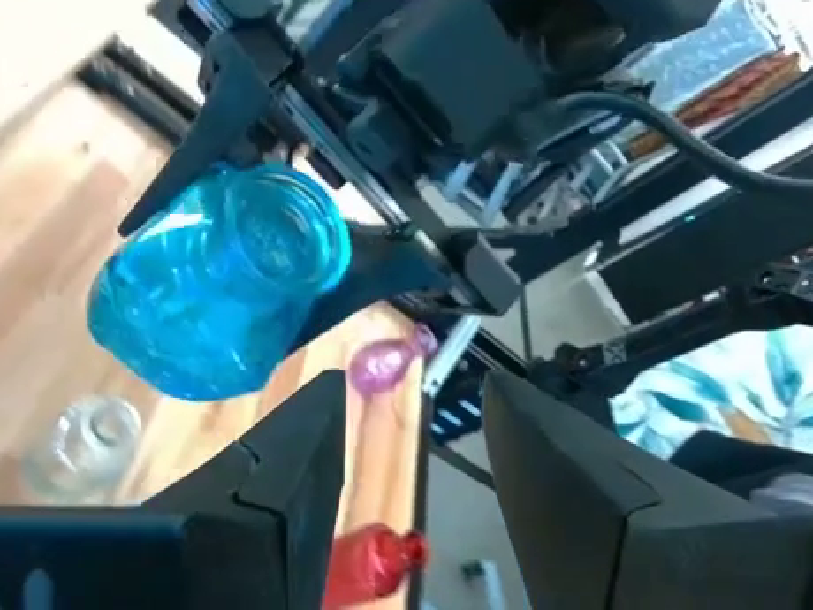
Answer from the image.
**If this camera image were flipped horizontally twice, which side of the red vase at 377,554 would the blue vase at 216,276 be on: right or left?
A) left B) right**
A

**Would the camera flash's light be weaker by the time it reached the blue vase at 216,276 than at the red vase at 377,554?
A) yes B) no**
B

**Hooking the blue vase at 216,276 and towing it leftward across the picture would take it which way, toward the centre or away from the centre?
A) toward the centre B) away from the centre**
B

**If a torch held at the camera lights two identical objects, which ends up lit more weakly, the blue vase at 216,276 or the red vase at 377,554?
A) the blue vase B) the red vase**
B

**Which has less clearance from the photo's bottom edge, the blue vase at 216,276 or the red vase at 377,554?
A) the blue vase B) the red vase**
B

